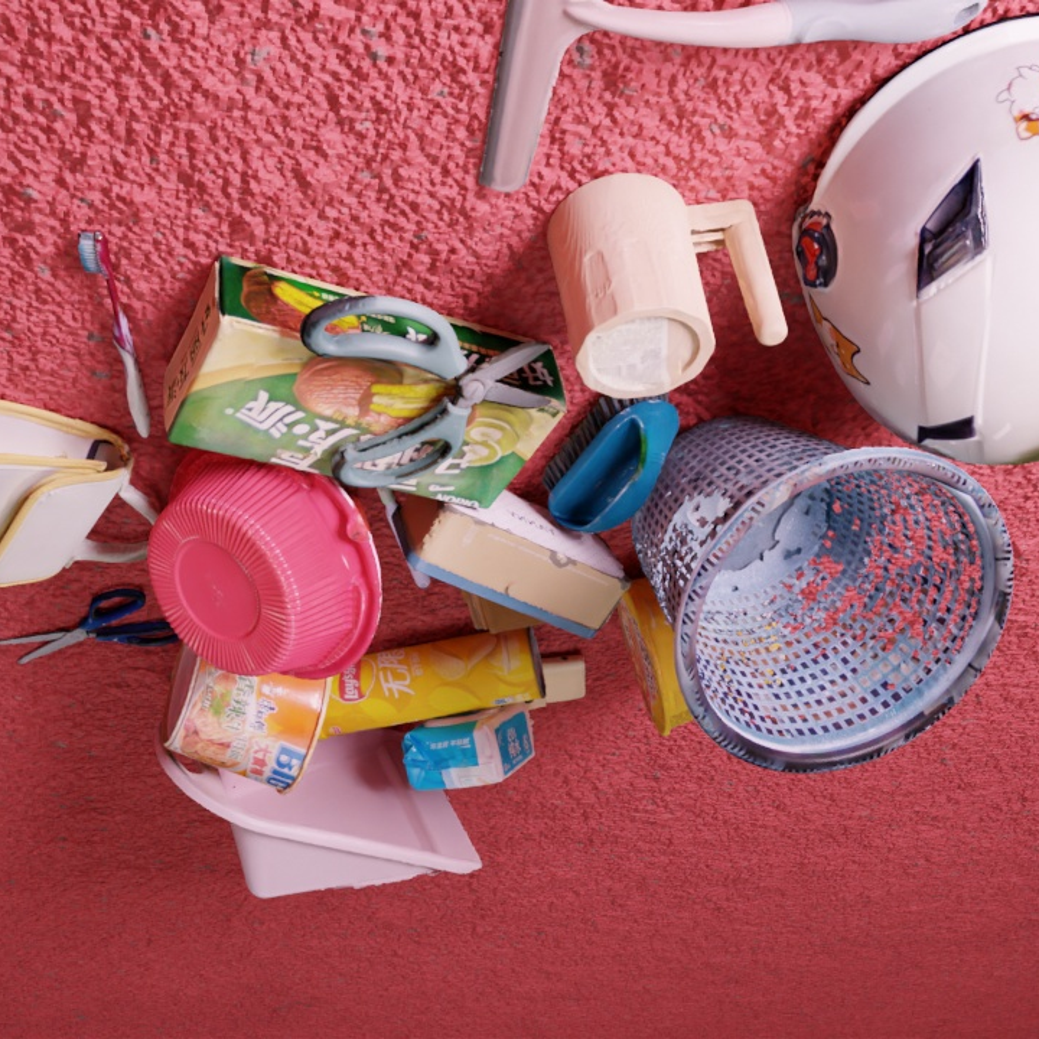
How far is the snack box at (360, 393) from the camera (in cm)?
85.8
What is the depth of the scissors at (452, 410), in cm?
79.6
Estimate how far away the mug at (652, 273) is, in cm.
76.8
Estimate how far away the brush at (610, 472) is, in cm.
94.4
